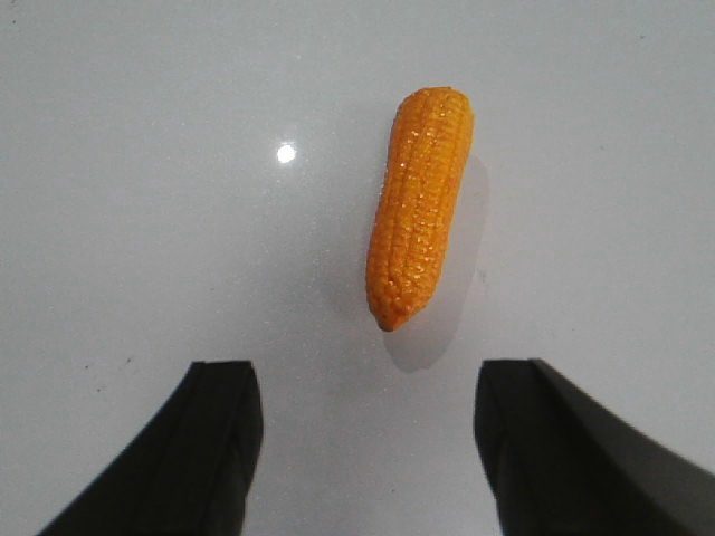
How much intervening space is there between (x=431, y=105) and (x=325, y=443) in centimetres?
18.3

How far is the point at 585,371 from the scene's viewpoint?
280 mm

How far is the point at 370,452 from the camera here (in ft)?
0.903

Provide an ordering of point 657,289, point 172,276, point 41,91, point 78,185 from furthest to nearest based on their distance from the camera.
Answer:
1. point 41,91
2. point 78,185
3. point 172,276
4. point 657,289

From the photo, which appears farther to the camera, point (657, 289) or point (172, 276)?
point (172, 276)

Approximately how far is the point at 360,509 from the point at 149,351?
0.140 meters

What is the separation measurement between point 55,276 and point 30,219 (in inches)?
1.71

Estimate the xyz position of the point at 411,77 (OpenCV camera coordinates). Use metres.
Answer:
(0.037, -0.113, 0.351)

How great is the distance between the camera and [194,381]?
10.4 centimetres

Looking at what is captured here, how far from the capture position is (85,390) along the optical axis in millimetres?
299

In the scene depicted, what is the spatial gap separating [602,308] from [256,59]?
0.262m

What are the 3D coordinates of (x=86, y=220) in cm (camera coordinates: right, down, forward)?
(-16.1, -2.1, 33.5)

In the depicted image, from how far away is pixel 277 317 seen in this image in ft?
0.997

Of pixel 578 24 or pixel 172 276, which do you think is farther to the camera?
pixel 578 24

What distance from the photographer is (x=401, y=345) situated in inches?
11.52

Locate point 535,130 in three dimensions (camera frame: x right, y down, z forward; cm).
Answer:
(10.9, -7.5, 33.0)

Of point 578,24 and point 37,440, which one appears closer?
point 37,440

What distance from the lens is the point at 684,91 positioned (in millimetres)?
330

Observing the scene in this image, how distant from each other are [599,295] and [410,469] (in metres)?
0.134

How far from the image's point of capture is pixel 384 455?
0.899 feet

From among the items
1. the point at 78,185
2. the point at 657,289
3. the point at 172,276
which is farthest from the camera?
the point at 78,185

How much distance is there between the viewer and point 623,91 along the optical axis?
33.4 cm

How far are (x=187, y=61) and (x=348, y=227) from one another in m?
0.165
